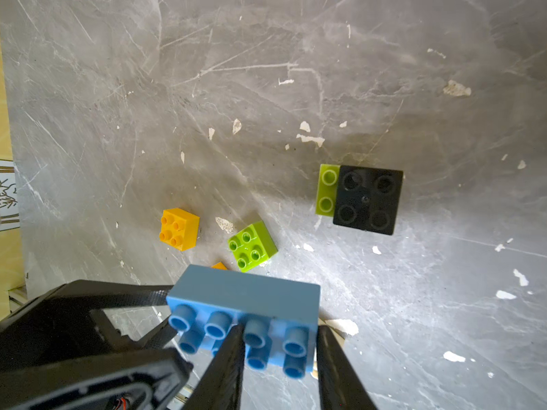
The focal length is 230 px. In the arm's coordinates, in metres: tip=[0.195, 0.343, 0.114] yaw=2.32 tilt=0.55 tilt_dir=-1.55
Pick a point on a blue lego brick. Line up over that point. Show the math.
Blue lego brick: at (214, 299)
Spot straight below the gripper: (277, 337)
Offset right in the picture ~ -0.025 m
Offset up in the picture ~ 0.014 m
Picture right, in the arm's axes = (cos(yaw), sin(yaw)) = (cos(2.32), sin(2.32)) = (-0.681, 0.732)
Picture up, in the arm's axes = (-sin(yaw), cos(yaw)) = (-0.732, -0.681)
Move = offset right * picture right + offset up * picture up = -0.025 * (-0.681, 0.732) + 0.014 * (-0.732, -0.681) = (0.007, -0.028) m
Goal = tip + move = (0.195, 0.343) + (0.007, -0.028) = (0.202, 0.315) m
Distance to move = sqrt(0.007**2 + (-0.028)**2) = 0.029 m
Lined up before moving (within 0.02 m)? 0.029 >= 0.02, so no
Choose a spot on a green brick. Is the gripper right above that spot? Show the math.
Green brick: at (251, 245)
Spot straight below the gripper: (277, 337)
Offset right in the picture ~ -0.064 m
Offset up in the picture ~ 0.008 m
Picture right, in the arm's axes = (cos(yaw), sin(yaw)) = (cos(2.32), sin(2.32)) = (-0.681, 0.732)
Picture up, in the arm's axes = (-sin(yaw), cos(yaw)) = (-0.732, -0.681)
Move = offset right * picture right + offset up * picture up = -0.064 * (-0.681, 0.732) + 0.008 * (-0.732, -0.681) = (0.038, -0.052) m
Goal = tip + move = (0.195, 0.343) + (0.038, -0.052) = (0.233, 0.291) m
Distance to move = sqrt(0.038**2 + (-0.052)**2) = 0.064 m
Lined up (within 0.02 m)? 0.064 >= 0.02, so no
